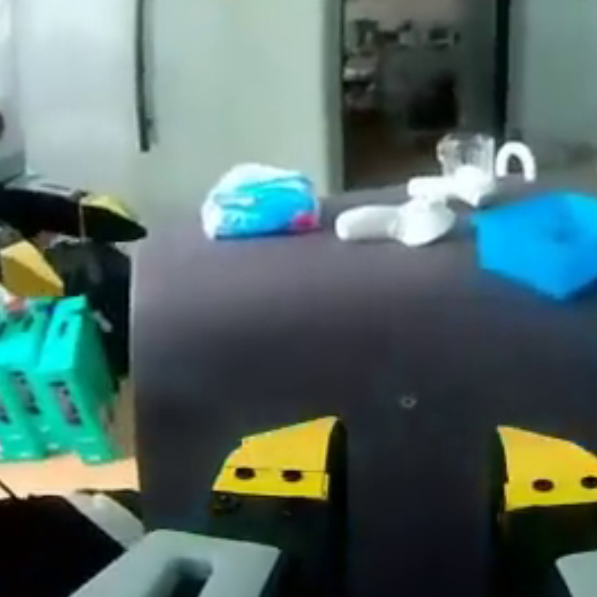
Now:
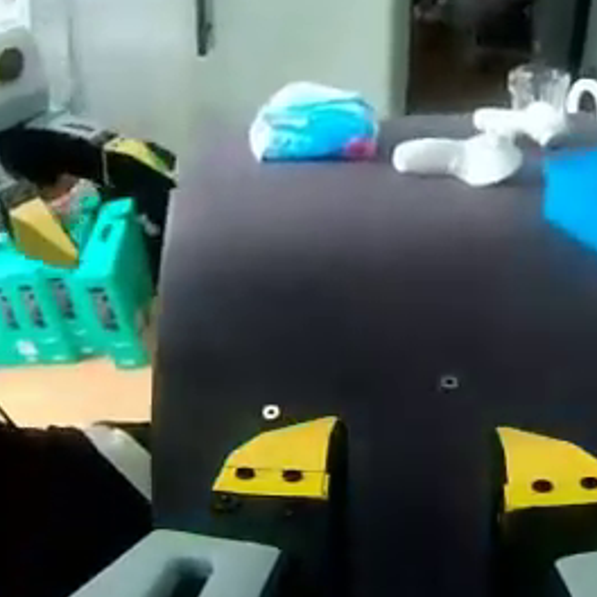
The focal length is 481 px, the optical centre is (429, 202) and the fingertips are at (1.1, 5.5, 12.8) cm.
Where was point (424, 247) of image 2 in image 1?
[372, 300]
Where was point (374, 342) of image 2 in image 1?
[338, 381]
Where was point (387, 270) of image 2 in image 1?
[341, 321]
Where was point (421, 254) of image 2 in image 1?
[371, 306]
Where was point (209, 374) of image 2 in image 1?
[188, 419]
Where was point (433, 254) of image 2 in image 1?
[381, 305]
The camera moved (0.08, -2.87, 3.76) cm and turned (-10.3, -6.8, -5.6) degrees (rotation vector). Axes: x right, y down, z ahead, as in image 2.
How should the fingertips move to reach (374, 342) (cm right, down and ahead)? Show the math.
Match in image 1: (338, 381)
Lens distortion: too large to triangulate
Estimated depth ≈ 29.3 cm
Right of the camera ≈ -3.5 cm
Down from the camera ≈ 8.8 cm
From the fingertips = (right, down, depth) − fingertips = (-3.5, 8.8, 29.3) − (1.1, 5.5, 12.8) = (-4.6, 3.3, 16.5) cm
Would the fingertips close on that exact spot? no
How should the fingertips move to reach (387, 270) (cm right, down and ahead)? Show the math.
Match in image 1: (341, 321)
Lens distortion: too large to triangulate
Estimated depth ≈ 36.2 cm
Right of the camera = (x − centre x) × depth ÷ focal length = (387 − 429) × 36.2 ÷ 481 = -3.2 cm
Down from the camera = (y − centre y) × depth ÷ focal length = (270 − 202) × 36.2 ÷ 481 = 5.1 cm
From the fingertips = (right, down, depth) − fingertips = (-3.2, 5.1, 36.2) − (1.1, 5.5, 12.8) = (-4.3, -0.4, 23.4) cm
Would the fingertips close on that exact spot? no
